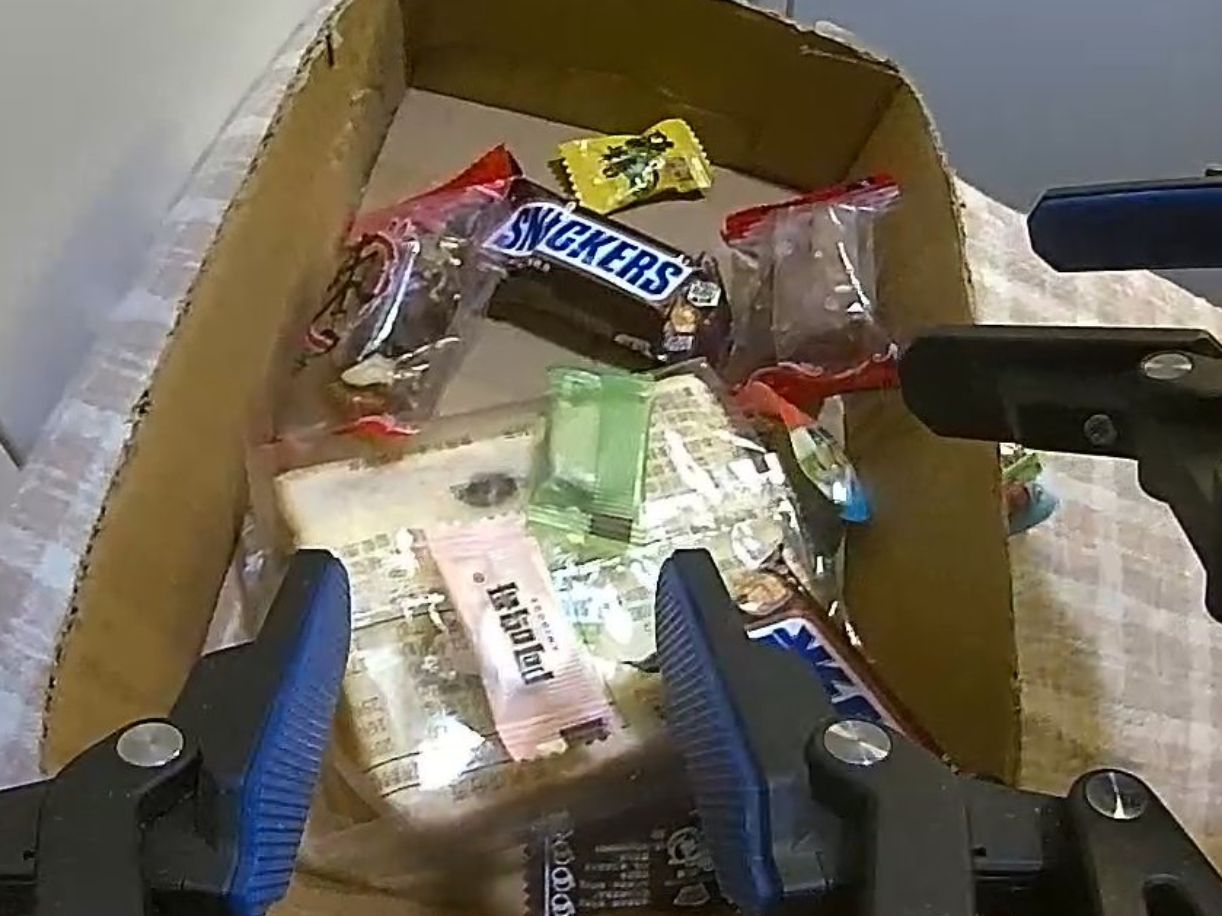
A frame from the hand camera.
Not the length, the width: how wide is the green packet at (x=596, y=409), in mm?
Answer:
21 millimetres
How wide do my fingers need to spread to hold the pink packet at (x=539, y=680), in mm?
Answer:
17 millimetres
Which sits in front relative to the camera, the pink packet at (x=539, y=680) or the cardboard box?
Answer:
The pink packet
